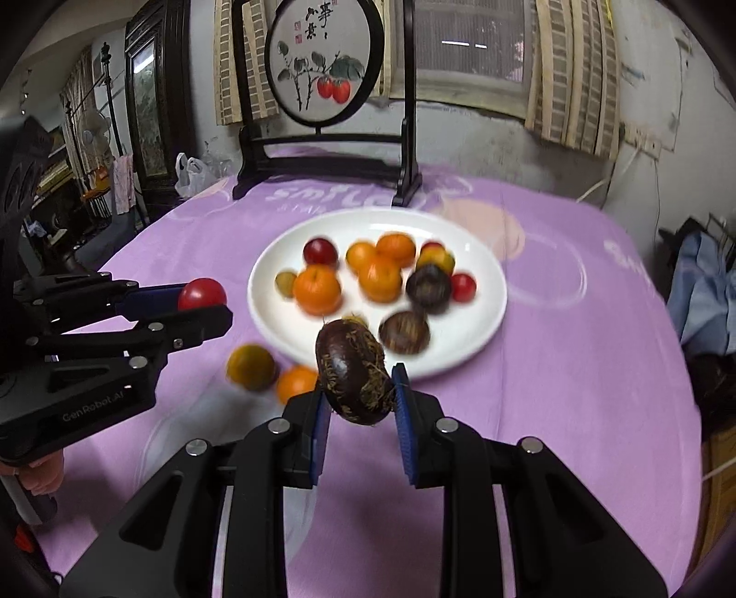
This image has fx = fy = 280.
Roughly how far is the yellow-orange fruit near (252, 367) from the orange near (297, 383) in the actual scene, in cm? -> 4.2 centimeters
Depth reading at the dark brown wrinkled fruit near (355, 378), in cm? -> 9.6 centimeters
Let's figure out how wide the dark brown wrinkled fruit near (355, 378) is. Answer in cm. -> 2.6 centimeters
